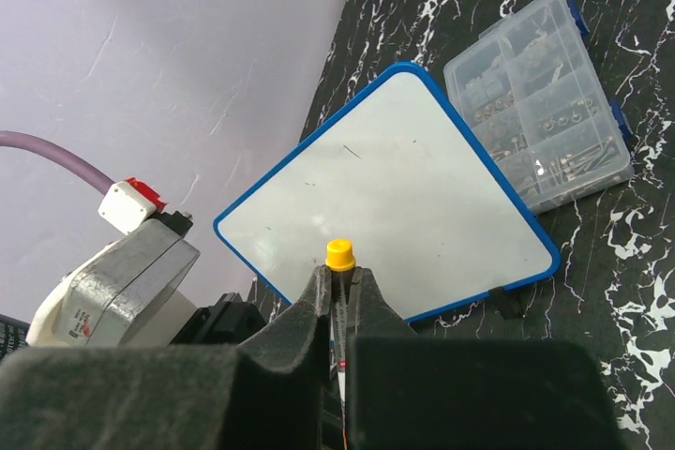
<question>How far to the left or right of where the gripper is pointing is the yellow cap?</question>
<answer>Left: 0.001 metres.</answer>
<question>Left or right of the claw is the whiteboard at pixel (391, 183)?
Options: right | left</question>
<answer>right</answer>
<question>Give me the depth of the whiteboard.
Options: 0.336 metres | 0.210 metres</question>
<answer>0.336 metres</answer>
